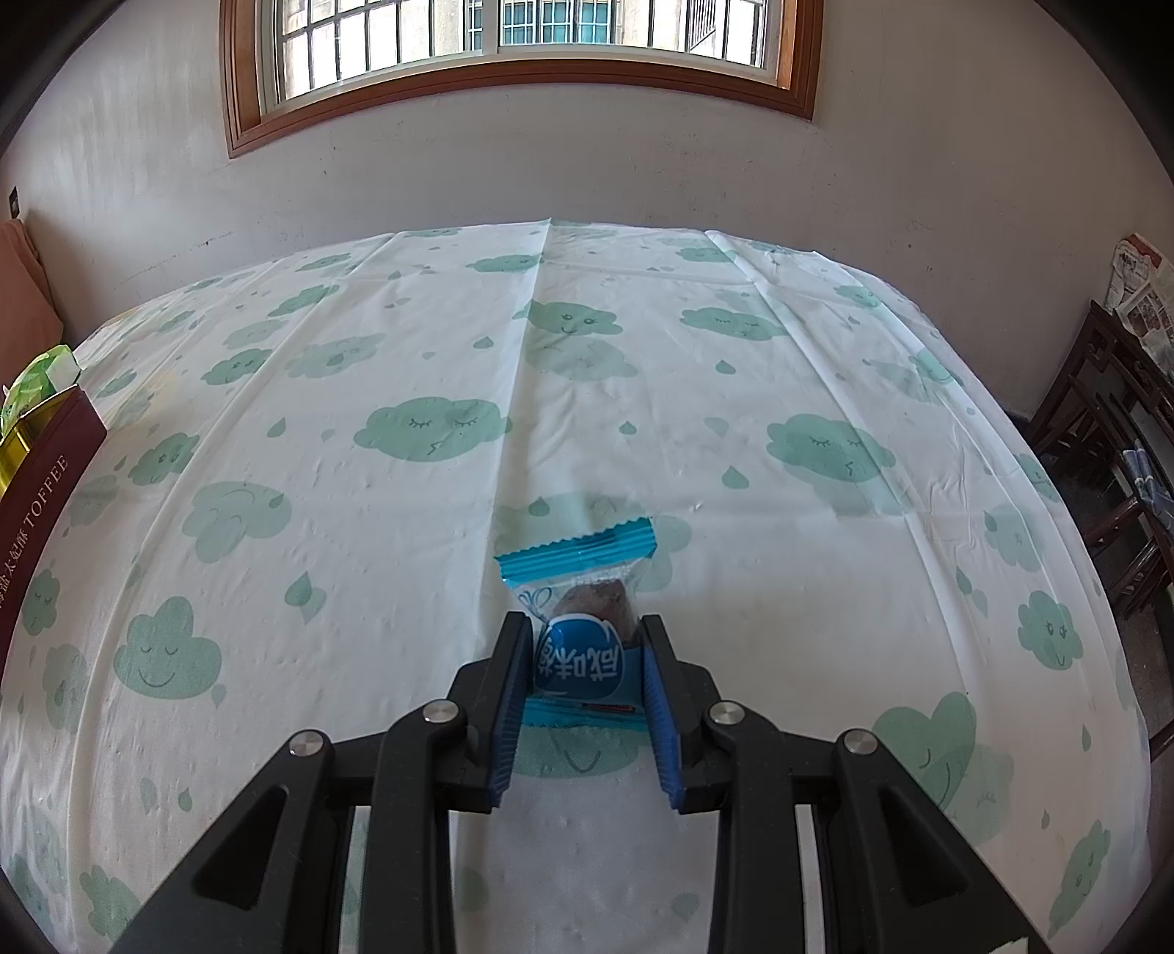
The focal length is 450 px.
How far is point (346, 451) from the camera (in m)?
0.18
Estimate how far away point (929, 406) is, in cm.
22.6
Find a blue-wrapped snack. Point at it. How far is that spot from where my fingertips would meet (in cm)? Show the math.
Where the fingertips would meet: at (582, 632), depth ≈ 12.9 cm
Blue-wrapped snack: at (572, 584), depth ≈ 11.8 cm
Ahead = object depth - fingertip depth = 11.8 - 12.9 = -1.1 cm
Right of the fingertips ≈ -0.3 cm
Down from the fingertips ≈ -1.6 cm
Straight-line distance = sqrt(ahead^2 + right^2 + down^2) = sqrt((-1.1)^2 + (-0.3)^2 + (-1.6)^2) = 2.0 cm
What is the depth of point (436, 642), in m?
0.13
